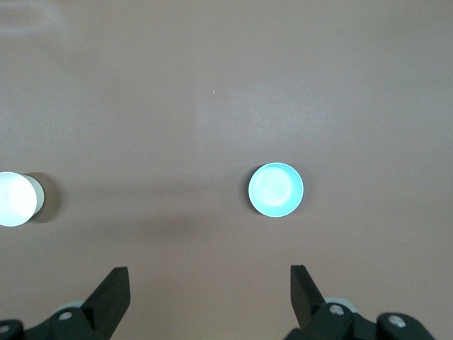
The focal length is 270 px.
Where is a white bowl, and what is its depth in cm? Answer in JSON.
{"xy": [15, 200], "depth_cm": 60.3}
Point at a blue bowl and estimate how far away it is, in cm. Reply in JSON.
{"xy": [275, 189], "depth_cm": 63.6}
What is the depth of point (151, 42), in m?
0.61
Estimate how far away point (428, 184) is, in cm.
64.1
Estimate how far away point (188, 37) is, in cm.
60.7
